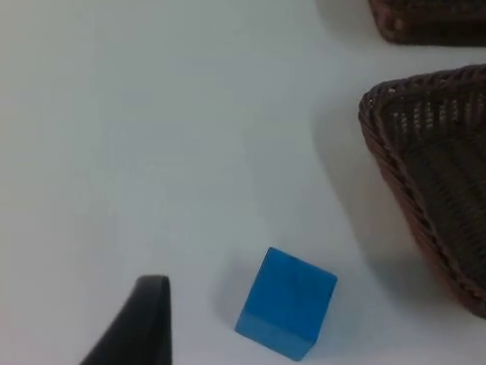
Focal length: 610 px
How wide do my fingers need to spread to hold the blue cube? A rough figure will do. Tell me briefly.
Around 5 cm, I'd say.
